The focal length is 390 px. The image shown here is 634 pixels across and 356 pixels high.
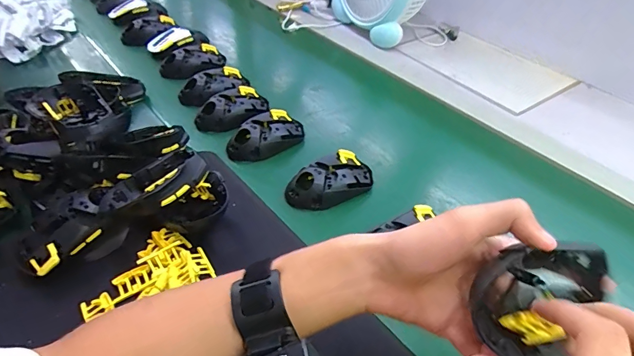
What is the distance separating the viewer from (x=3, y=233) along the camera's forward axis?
1.430 feet

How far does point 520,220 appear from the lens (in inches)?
8.85

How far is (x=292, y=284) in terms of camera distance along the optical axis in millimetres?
272

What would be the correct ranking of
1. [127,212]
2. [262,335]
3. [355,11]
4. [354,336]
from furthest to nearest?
[355,11] > [127,212] > [354,336] > [262,335]

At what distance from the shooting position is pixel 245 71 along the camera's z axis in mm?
1366

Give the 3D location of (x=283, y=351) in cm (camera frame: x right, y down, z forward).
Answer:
(-2.2, 11.3, 25.1)

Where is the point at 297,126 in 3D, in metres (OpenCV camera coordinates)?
(-0.029, -0.078, 0.597)

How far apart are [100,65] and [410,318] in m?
0.773

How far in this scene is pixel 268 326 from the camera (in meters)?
0.266

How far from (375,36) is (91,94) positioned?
56.4 centimetres

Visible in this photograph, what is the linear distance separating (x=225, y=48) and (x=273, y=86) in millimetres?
582

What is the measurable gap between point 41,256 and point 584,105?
33.51 inches

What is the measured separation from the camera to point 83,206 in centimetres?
40.9

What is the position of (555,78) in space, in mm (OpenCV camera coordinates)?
(479, -199, 770)

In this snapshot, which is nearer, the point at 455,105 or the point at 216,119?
the point at 216,119

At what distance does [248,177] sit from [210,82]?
21.6 cm

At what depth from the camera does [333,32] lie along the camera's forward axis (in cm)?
92.5

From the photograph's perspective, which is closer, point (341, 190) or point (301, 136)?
point (341, 190)

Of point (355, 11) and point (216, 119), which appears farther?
point (355, 11)

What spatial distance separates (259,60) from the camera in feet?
4.335

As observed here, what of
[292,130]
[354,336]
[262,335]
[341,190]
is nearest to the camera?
[262,335]

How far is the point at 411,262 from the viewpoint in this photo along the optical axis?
24.2cm

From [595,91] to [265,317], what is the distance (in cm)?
77.7
